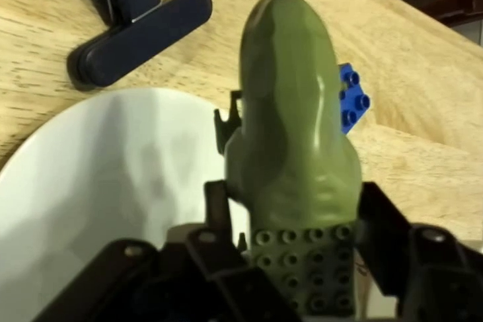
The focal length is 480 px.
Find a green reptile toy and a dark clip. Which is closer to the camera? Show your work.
Green reptile toy: pixel (293, 110), depth ≈ 13.8 cm
Dark clip: pixel (141, 38), depth ≈ 22.8 cm
Comparison: 13.8 < 22.8
Answer: green reptile toy
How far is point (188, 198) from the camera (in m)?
0.256
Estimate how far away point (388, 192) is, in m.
0.363
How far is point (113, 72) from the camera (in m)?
0.222
